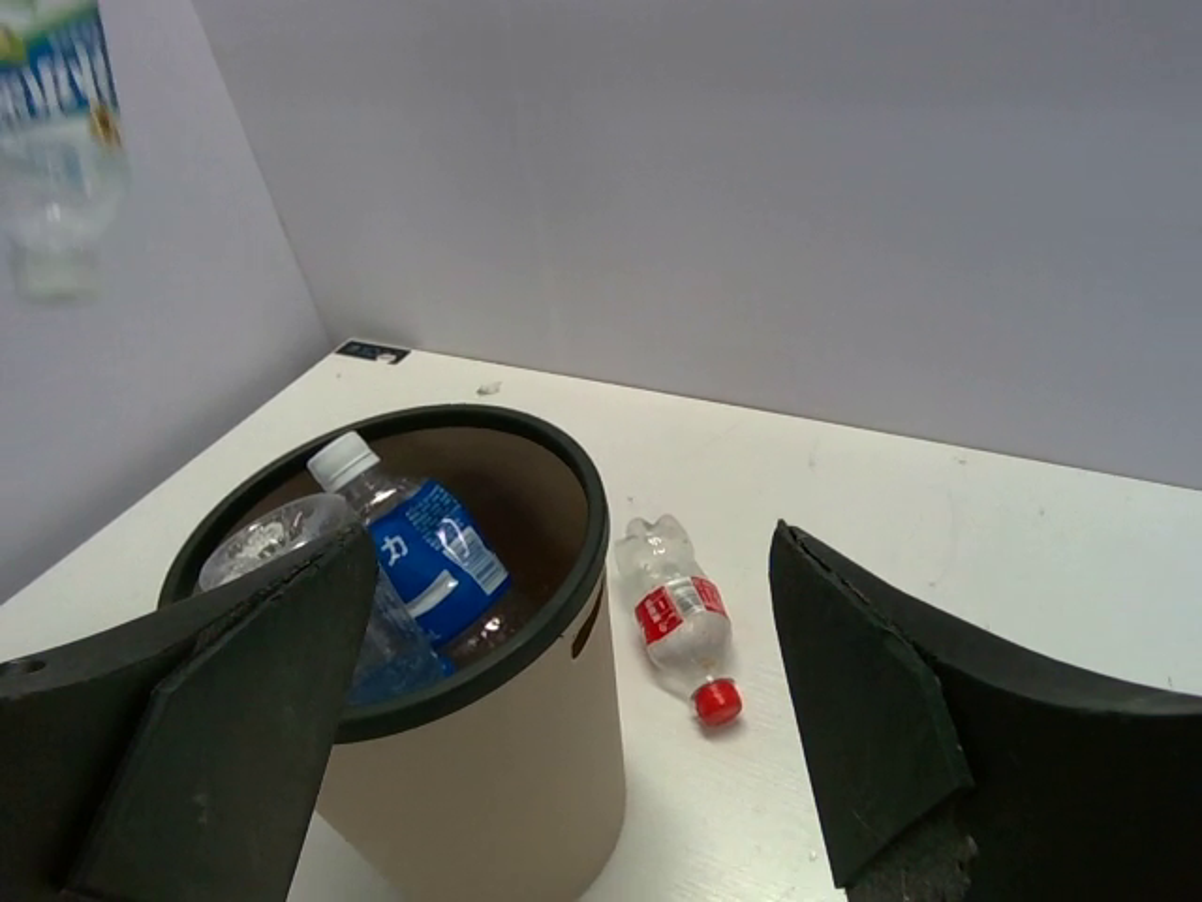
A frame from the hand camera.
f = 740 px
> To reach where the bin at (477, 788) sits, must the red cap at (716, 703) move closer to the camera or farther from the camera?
Closer
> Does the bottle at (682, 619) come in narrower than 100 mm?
Yes
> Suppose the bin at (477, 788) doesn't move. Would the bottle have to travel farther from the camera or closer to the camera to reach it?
Closer
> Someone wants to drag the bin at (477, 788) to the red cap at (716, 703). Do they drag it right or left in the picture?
Right
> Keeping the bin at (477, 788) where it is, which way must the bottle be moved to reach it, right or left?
Left
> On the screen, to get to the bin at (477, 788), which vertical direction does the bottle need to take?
Down
